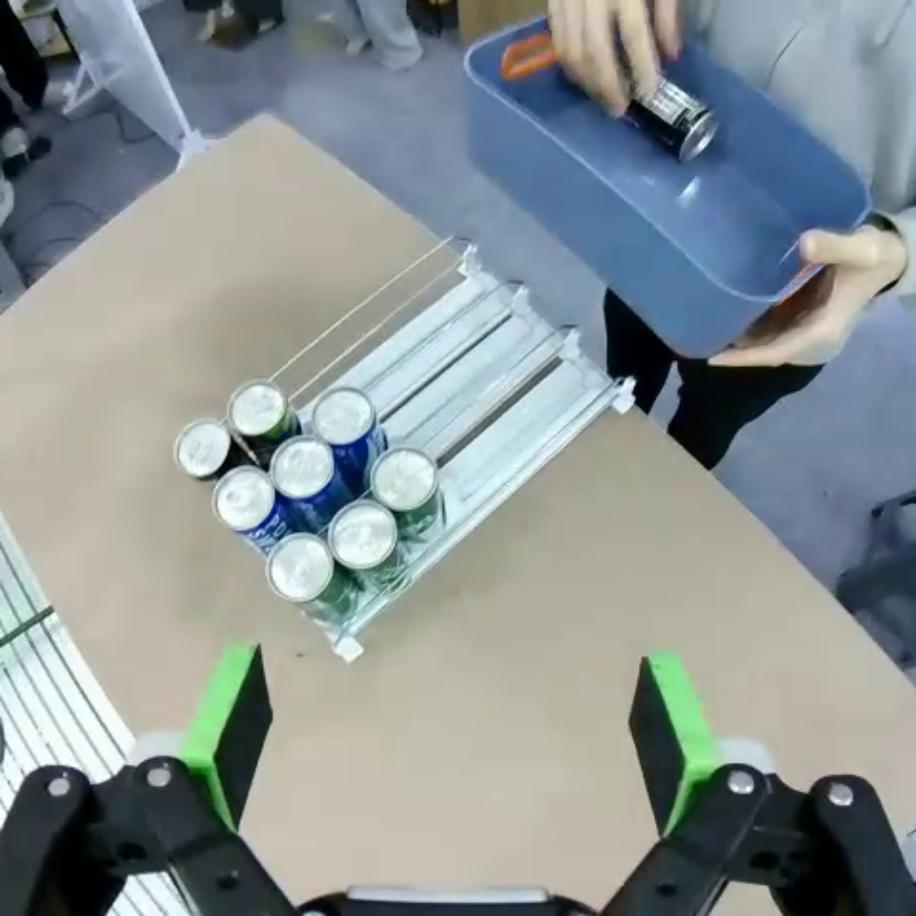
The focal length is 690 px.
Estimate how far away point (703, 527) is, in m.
0.636
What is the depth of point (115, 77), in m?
1.855
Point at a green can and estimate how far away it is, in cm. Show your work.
Location: (405, 478)
Opposite edges: (377, 498), (439, 487)
Span in pixels = sqrt((439 - 377)^2 + (498 - 487)^2) = 63 px
True span: about 4.8 cm
Depth = focal length * true span / span in pixels = 690 * 4.8 / 63 = 52.6 cm
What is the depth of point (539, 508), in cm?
65.2
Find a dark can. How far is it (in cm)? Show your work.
Location: (346, 424)
Opposite edges: (333, 449), (379, 421)
Span in pixels = sqrt((379 - 333)^2 + (449 - 421)^2) = 54 px
True span: about 4.2 cm
Depth = focal length * true span / span in pixels = 690 * 4.2 / 54 = 53.7 cm
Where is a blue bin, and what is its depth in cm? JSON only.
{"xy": [607, 199], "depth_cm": 40.4}
